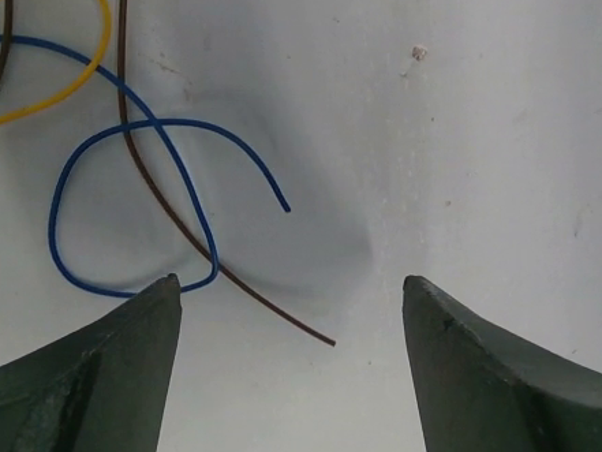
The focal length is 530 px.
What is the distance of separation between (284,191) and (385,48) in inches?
1.95

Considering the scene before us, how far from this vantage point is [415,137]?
159 millimetres

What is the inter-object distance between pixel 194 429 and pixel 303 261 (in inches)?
2.79

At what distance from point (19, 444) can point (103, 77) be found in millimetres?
102

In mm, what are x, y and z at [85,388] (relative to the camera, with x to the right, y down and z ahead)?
(-34, 26, 83)

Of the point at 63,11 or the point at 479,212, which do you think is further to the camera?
the point at 479,212

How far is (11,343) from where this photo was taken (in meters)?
0.161

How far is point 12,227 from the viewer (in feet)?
0.490

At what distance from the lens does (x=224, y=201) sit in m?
0.156

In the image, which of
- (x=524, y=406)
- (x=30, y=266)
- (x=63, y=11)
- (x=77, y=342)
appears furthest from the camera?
(x=30, y=266)

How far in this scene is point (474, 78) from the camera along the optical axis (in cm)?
15.6

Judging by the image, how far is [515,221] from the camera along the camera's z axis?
0.569ft

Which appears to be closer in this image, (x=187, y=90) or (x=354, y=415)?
(x=187, y=90)

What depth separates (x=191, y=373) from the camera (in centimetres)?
17.4

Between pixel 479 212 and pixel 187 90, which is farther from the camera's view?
pixel 479 212

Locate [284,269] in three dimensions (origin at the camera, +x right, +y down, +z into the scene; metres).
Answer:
(-0.005, 0.014, 0.166)

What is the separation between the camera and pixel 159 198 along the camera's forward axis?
152 millimetres

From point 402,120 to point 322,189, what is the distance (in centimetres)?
3.1

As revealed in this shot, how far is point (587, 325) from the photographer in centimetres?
19.2

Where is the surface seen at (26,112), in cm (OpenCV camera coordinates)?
(-7.1, -2.9, 13.7)

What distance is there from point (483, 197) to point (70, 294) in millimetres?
131

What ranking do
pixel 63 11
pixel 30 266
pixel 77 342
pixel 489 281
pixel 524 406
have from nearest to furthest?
pixel 524 406
pixel 77 342
pixel 63 11
pixel 30 266
pixel 489 281

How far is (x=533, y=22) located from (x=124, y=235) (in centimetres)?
13.3
